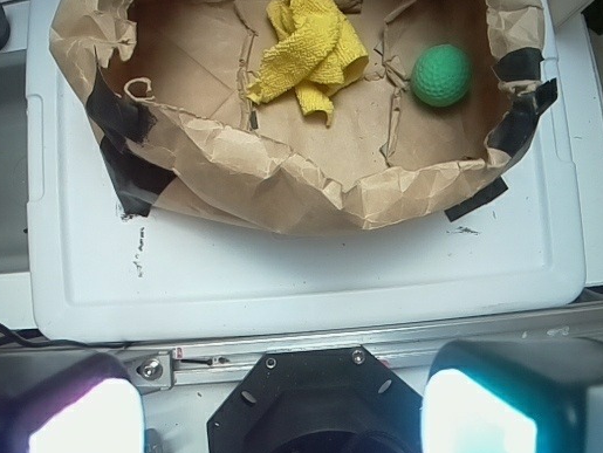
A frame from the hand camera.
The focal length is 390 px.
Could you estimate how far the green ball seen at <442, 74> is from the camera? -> The depth is 0.267 m.
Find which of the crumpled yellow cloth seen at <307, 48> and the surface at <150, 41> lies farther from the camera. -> The surface at <150, 41> is further away.
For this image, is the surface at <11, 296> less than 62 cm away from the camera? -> Yes.
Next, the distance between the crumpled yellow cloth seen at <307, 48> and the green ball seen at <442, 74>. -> Around 0.094 m.
